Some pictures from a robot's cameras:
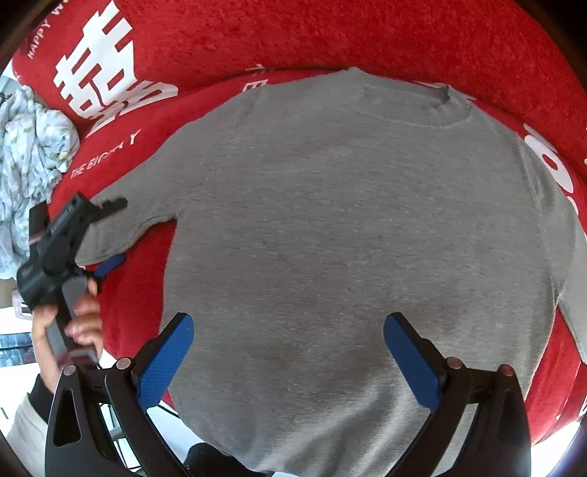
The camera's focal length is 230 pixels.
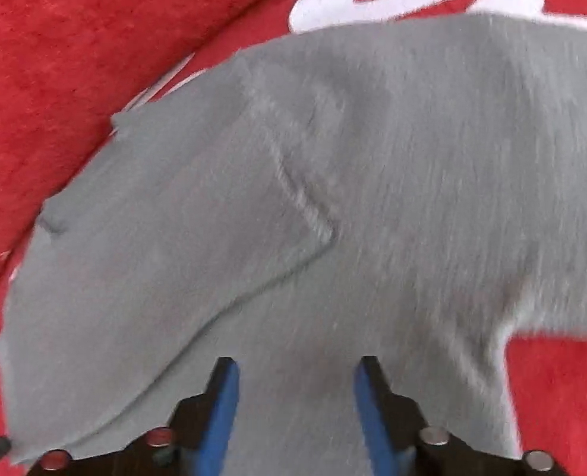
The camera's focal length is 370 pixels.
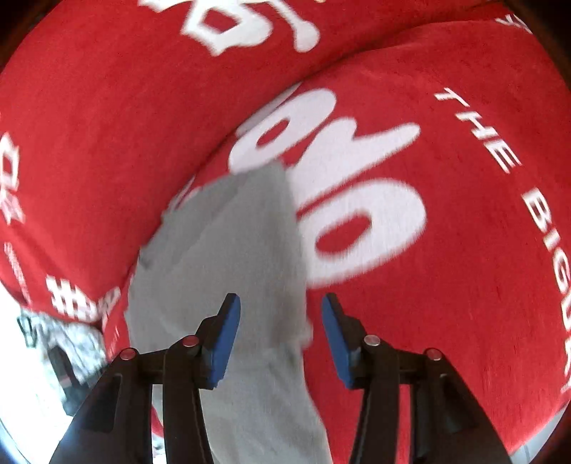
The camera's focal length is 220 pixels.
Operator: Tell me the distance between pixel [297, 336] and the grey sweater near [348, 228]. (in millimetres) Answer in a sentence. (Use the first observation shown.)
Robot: A straight line from pixel [297, 336] to the grey sweater near [348, 228] would be 93 millimeters long.
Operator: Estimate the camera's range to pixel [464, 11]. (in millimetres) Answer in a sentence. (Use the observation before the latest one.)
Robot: Along the camera's viewing axis, pixel [464, 11] is 163 millimeters out.
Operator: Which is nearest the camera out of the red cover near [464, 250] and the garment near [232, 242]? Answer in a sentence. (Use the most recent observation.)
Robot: Between the red cover near [464, 250] and the garment near [232, 242], the one closer to the camera is the red cover.
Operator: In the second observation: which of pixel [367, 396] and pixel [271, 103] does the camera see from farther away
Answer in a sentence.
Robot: Of pixel [367, 396] and pixel [271, 103], the one with the larger depth is pixel [271, 103].
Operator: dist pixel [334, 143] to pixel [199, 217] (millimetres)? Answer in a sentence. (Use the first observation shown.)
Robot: Going straight from pixel [334, 143] to pixel [199, 217] covers 148 millimeters.
